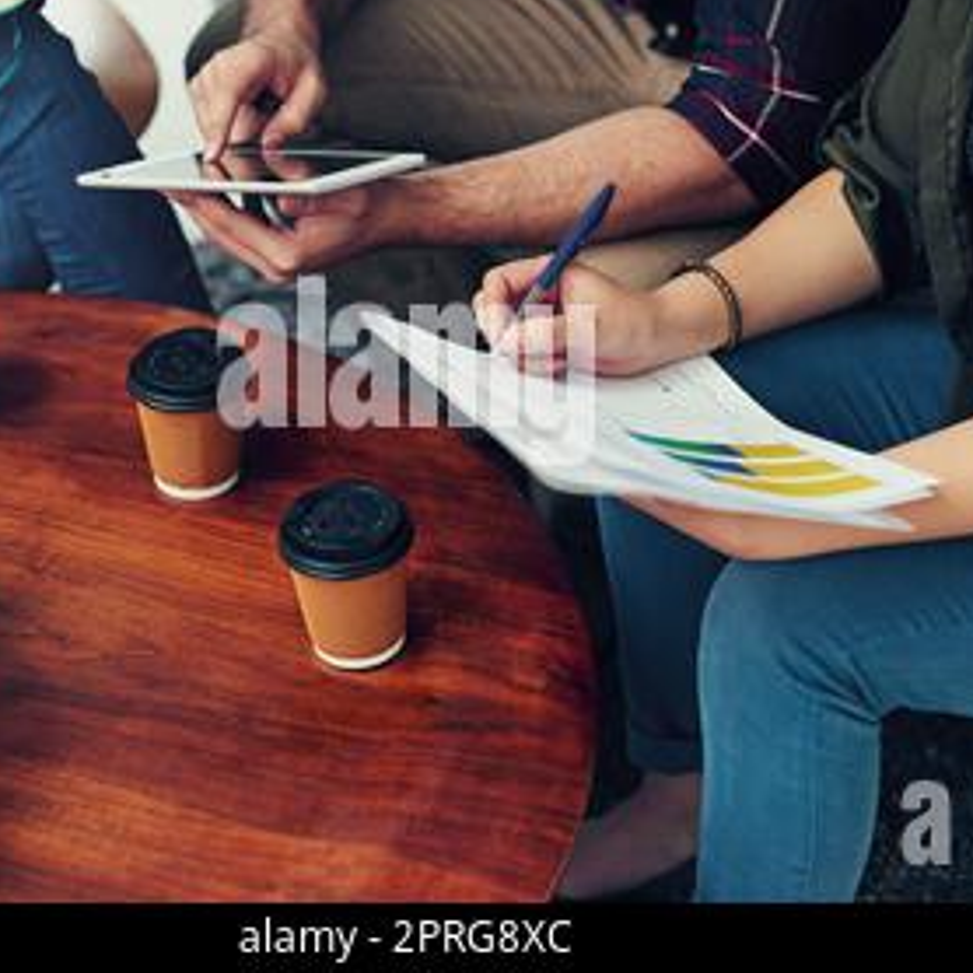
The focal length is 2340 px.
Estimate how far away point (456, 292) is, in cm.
222.6
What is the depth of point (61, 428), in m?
1.625
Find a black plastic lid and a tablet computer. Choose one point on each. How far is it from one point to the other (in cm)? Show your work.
Black plastic lid: pixel (348, 533), depth ≈ 137.5 cm
Tablet computer: pixel (257, 173), depth ≈ 173.0 cm
Difference in the image plane ≈ 26.0 cm
Depth difference = 173.0 − 137.5 = 35.5 cm
Straight-line distance = √(difference in the image plane² + depth difference²) = √(26.0² + 35.5²) = 44.0 cm
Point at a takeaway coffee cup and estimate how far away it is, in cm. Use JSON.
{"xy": [351, 572], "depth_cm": 135.9}
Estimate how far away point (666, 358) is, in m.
1.608
